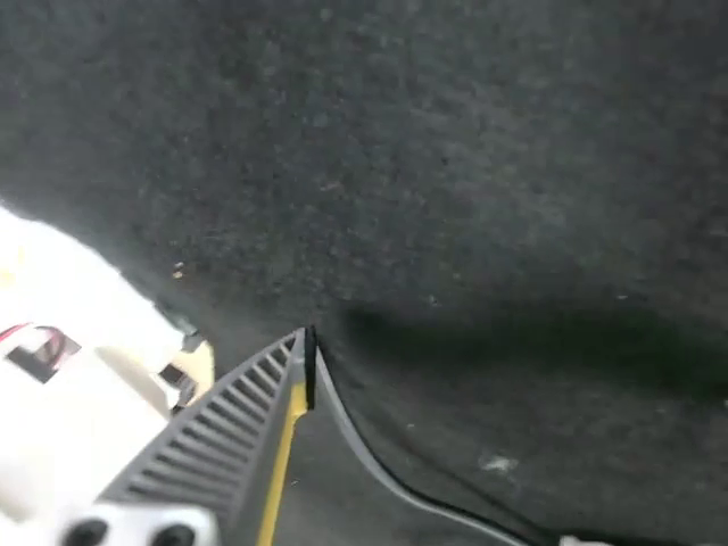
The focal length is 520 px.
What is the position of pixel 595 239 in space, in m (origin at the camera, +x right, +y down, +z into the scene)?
(0.044, -0.005, 0.095)

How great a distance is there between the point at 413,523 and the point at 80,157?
179 mm

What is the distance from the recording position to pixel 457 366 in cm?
13.5

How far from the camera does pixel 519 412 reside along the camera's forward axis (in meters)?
0.135

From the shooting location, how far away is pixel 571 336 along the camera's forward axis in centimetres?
11.2

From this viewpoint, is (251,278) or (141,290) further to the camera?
(141,290)

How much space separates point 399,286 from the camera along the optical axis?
12.6 centimetres

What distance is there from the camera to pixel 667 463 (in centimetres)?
12.4

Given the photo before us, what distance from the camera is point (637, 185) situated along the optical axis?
85 mm

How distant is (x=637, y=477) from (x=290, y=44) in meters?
0.132

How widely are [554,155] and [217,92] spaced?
70 millimetres

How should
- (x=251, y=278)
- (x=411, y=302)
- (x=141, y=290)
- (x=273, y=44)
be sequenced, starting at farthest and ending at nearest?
(x=141, y=290) > (x=251, y=278) > (x=411, y=302) > (x=273, y=44)

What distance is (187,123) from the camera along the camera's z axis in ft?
0.402

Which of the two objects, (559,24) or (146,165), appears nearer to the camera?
(559,24)

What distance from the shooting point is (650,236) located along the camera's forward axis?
3.53 inches

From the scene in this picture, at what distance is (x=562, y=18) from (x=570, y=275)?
4.8 cm

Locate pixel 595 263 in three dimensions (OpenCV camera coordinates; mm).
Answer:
(46, -1, 98)

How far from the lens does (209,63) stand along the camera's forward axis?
108 millimetres

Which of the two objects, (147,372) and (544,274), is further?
(147,372)

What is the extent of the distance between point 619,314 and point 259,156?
0.083 metres

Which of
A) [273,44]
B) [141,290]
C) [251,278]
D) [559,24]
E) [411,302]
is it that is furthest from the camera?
[141,290]

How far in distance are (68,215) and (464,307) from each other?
0.138 m

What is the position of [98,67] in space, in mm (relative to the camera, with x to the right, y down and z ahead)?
(-61, -48, 124)
